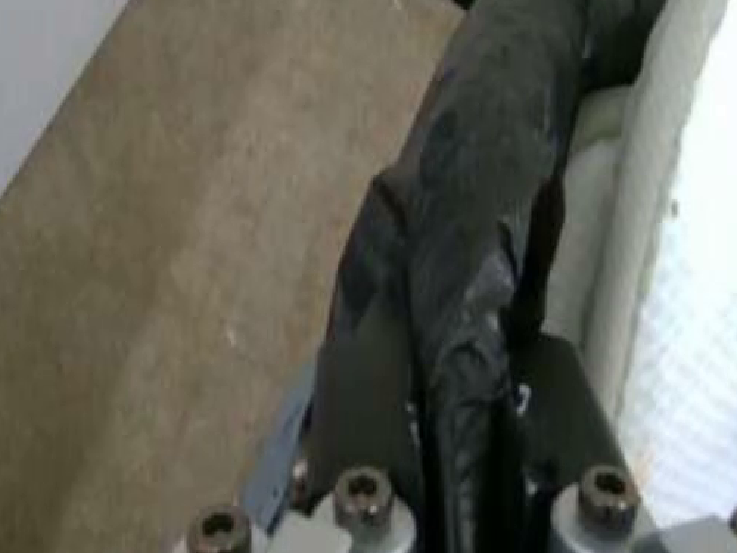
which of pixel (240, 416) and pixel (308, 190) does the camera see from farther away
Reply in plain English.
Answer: Pixel (308, 190) is deeper.
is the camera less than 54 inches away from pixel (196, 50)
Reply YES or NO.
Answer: YES
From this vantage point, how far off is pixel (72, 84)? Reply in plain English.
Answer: It's 26.3 inches away.
